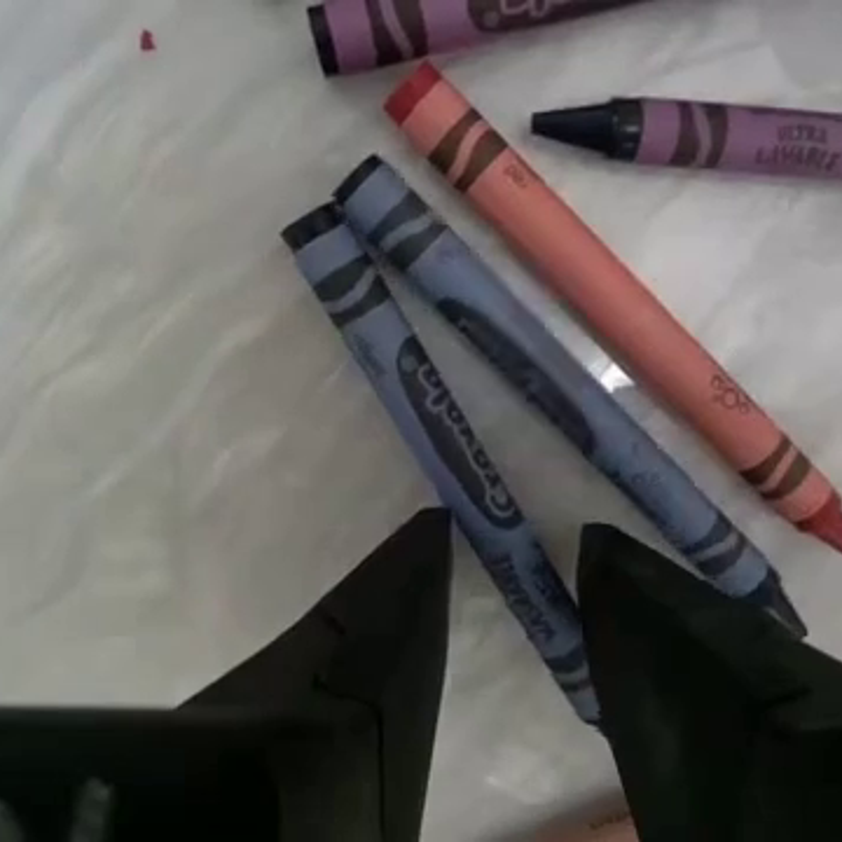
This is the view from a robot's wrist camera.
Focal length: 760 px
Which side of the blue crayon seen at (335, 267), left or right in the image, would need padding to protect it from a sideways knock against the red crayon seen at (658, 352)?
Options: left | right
right
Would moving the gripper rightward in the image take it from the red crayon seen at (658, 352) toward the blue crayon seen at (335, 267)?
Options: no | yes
no
